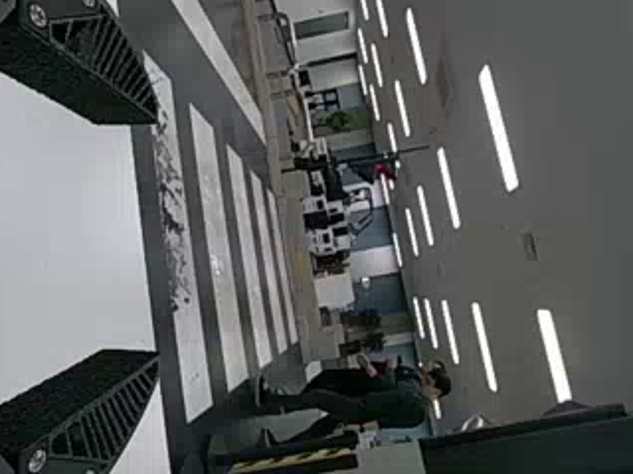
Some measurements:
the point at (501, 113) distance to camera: 13.5 ft.
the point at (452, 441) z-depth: 4.9 ft.
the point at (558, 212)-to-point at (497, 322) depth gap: 6.8 ft.
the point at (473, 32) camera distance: 14.7 ft.
